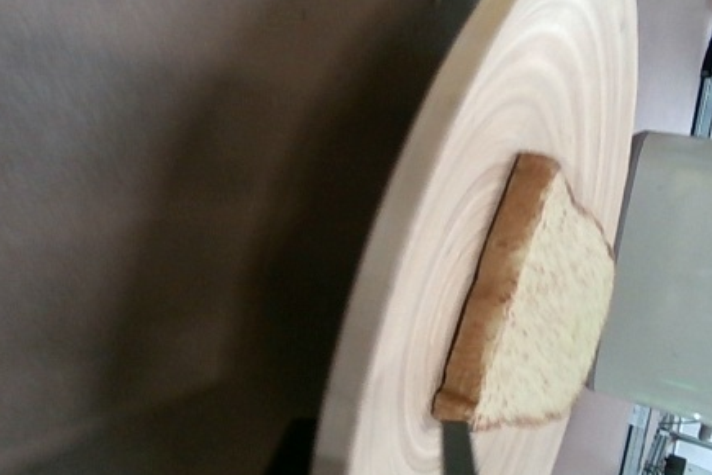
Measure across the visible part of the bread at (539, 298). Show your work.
True size ≈ 9.7 cm
Endpoints: (499, 425), (572, 197)
Apparent size = √((572 - 499)² + (425 - 197)²) = 239 px
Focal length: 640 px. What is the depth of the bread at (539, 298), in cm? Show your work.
Distance = focal length · true size / apparent size = 640 · 9.7 / 239 = 26.0 cm
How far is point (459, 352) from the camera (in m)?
0.22
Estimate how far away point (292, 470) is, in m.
0.14
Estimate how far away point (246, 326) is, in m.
0.16
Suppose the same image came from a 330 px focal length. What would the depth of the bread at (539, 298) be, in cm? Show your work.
Distance = focal length · true size / apparent size = 330 · 9.7 / 239 = 13.4 cm
